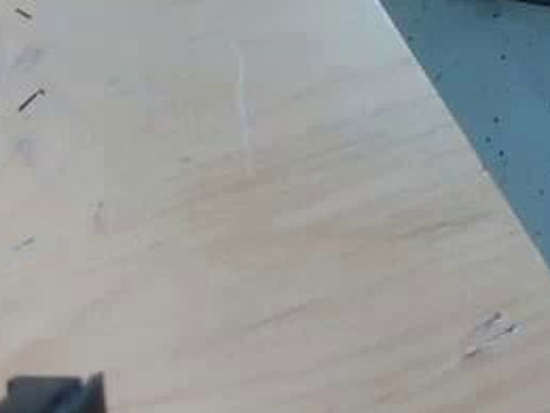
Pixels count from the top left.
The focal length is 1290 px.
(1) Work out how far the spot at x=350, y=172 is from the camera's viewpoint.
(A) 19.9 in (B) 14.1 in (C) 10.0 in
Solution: B
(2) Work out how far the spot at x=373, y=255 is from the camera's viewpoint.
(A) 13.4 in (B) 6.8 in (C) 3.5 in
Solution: A
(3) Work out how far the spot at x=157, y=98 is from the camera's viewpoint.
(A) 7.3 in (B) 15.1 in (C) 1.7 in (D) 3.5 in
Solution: B
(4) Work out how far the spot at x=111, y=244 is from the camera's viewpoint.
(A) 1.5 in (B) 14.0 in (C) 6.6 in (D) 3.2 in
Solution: B
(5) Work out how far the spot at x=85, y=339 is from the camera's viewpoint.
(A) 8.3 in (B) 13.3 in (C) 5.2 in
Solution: B
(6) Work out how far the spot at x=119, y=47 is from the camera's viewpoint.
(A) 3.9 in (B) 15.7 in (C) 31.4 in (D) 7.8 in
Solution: B
